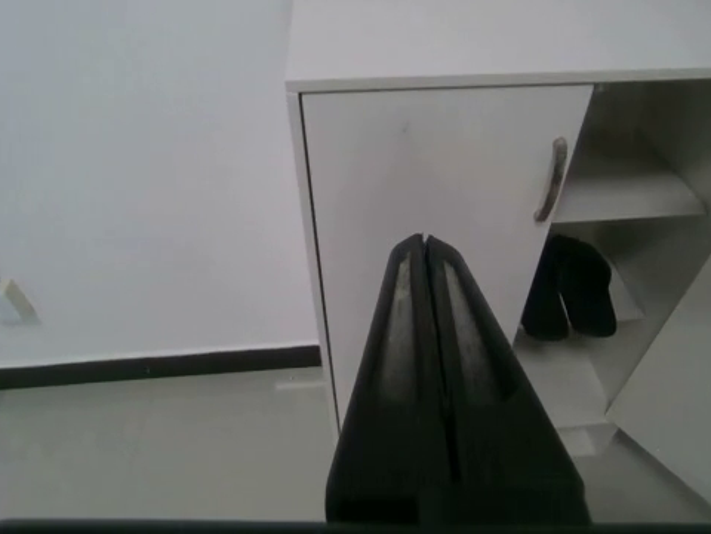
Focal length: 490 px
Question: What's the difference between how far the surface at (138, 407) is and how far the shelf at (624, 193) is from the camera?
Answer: 16.4 inches.

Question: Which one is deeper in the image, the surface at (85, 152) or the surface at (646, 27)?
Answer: The surface at (85, 152).

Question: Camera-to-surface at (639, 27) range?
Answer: 16.2 inches.

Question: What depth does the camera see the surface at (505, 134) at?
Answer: 15.4 inches.

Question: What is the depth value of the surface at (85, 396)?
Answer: 40.4 inches.

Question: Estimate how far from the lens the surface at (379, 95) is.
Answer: 14.1 inches.

